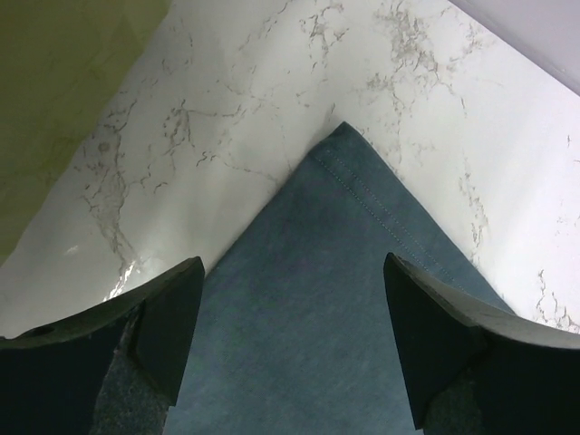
- Which is nearer to the camera, would you say: the surface at (479, 211) or the surface at (123, 237)?
Options: the surface at (479, 211) | the surface at (123, 237)
- the surface at (123, 237)
- What is the direct line distance between the surface at (350, 282) and the cloth @ (299, 344)?
Options: 6.9 centimeters | 2.3 centimeters | 4.0 centimeters
- 4.0 centimeters
- what depth is the surface at (430, 350) at
Options: 9.5 centimeters | 18.0 centimeters
- 9.5 centimeters
- Depth reading at the surface at (350, 282)?
Options: 31.2 centimeters | 17.9 centimeters
- 17.9 centimeters
- Find the distance between the cloth @ (299, 344) and the camera.
Options: 17.6 centimeters | 28.5 centimeters | 10.9 centimeters | 45.9 centimeters
- 17.6 centimeters
